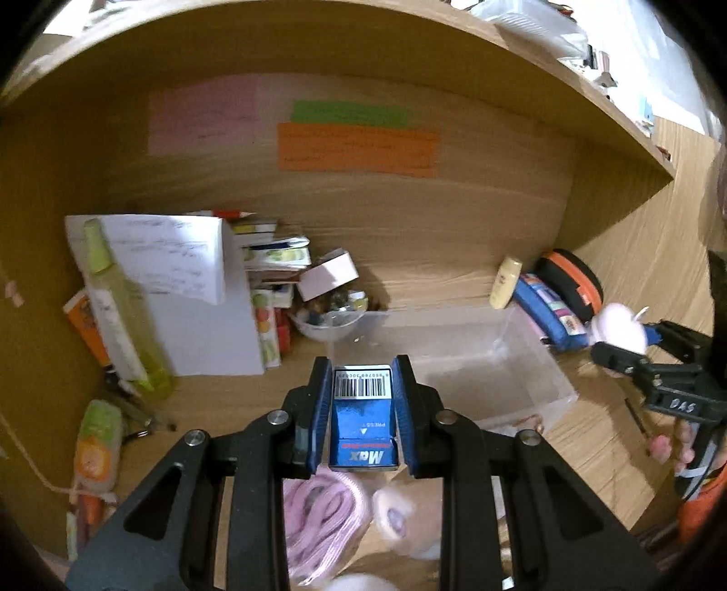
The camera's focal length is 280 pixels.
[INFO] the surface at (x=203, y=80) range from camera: 216 mm
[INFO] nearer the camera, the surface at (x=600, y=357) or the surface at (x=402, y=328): the surface at (x=600, y=357)
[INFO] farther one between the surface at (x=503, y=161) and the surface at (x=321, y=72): the surface at (x=503, y=161)
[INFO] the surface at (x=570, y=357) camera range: 377 mm
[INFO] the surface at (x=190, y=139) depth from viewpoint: 253 mm
